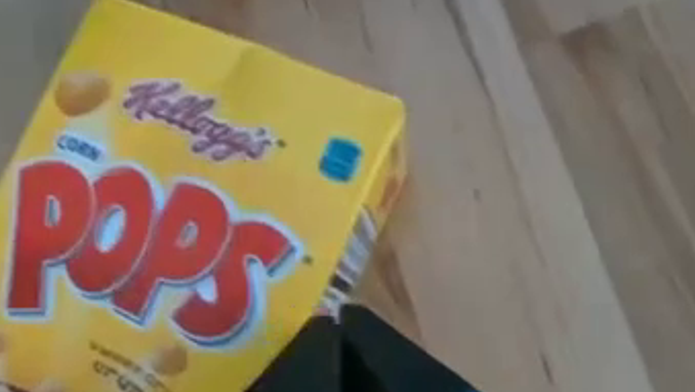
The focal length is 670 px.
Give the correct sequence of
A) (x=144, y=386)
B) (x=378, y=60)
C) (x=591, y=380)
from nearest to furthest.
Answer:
(x=144, y=386) → (x=591, y=380) → (x=378, y=60)

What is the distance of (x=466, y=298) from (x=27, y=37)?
145mm

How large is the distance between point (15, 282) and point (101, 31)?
57 mm

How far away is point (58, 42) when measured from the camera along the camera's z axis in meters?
0.187

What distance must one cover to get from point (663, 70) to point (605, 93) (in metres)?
0.014

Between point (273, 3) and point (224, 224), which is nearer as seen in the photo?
point (224, 224)

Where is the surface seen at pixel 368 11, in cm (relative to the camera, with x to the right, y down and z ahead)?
(0.5, -4.8, 17.7)

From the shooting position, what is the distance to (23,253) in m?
0.132

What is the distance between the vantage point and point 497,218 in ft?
0.531

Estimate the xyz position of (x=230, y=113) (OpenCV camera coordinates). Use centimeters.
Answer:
(-2.4, -1.7, 13.4)

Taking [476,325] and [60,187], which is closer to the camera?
[60,187]

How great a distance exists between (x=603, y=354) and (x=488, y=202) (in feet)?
0.138

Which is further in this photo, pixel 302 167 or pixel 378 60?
pixel 378 60

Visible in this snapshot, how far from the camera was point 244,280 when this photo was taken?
127 mm

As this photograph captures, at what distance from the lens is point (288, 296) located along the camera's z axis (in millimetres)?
126

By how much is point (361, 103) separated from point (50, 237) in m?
0.070

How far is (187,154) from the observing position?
0.133 metres

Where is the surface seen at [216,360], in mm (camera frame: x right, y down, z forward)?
(-25, 31, 124)

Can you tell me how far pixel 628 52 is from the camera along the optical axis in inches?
6.57

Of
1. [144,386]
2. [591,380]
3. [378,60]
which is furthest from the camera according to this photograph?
[378,60]

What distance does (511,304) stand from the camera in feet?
0.516

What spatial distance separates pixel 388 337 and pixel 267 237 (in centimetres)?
4.5

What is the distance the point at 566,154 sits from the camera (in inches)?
6.43
